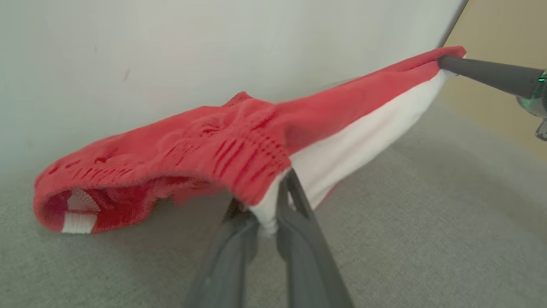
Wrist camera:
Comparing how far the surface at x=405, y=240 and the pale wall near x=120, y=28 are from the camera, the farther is the pale wall near x=120, y=28.
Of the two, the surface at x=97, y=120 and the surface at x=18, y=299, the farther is the surface at x=97, y=120.
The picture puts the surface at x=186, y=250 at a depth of 200 millimeters.
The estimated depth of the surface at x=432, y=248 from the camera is 268 millimeters.
